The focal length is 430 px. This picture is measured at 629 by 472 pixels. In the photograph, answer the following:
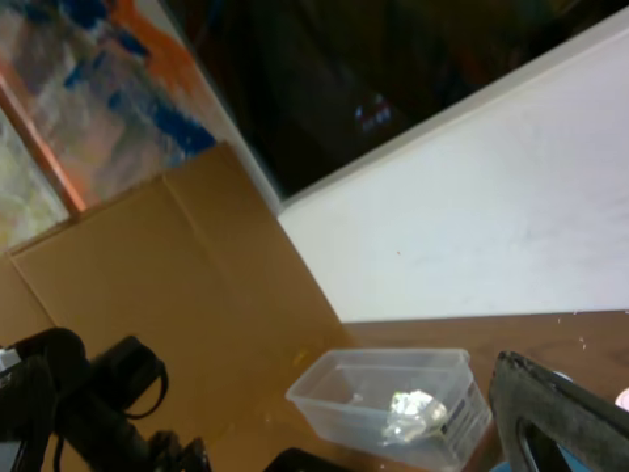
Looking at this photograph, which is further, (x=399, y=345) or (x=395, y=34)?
(x=399, y=345)

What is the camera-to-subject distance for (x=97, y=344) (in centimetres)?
88.7

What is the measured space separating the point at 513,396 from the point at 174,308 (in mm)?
991

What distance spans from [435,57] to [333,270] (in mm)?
585

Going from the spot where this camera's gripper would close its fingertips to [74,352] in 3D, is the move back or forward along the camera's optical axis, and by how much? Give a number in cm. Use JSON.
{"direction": "forward", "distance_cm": 32.5}

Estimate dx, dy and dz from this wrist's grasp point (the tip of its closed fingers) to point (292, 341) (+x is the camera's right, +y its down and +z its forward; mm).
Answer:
(-51, 249, 1050)

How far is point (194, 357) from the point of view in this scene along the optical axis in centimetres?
99.6

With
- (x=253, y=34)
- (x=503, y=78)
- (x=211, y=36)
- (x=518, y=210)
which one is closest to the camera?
(x=503, y=78)

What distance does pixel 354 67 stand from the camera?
838mm

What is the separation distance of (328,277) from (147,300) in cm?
47.3

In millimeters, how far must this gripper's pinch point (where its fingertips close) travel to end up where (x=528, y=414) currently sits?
50

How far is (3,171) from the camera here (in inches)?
33.81

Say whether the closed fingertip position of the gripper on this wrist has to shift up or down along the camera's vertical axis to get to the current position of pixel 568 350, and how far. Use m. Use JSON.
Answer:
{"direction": "down", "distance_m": 0.128}

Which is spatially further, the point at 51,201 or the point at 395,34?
the point at 51,201

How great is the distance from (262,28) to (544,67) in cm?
62.7

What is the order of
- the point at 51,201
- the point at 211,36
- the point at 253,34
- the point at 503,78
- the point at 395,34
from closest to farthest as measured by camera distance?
the point at 503,78
the point at 395,34
the point at 51,201
the point at 253,34
the point at 211,36

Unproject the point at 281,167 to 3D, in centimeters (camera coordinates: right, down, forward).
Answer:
(-9.3, -18.7, 115.4)

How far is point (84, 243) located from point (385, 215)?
0.664 meters

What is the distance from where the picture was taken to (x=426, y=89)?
2.467 feet

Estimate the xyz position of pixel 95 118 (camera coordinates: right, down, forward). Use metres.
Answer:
(-0.533, -0.285, 0.984)

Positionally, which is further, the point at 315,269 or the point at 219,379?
the point at 315,269

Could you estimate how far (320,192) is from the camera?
1.016 meters

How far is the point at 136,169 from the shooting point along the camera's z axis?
1.014 metres

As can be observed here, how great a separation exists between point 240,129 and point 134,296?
1.785 feet

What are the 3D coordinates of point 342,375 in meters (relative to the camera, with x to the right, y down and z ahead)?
(0.051, 0.262, 0.807)

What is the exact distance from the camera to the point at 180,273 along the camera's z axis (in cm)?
101.5

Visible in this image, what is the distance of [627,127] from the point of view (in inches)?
21.32
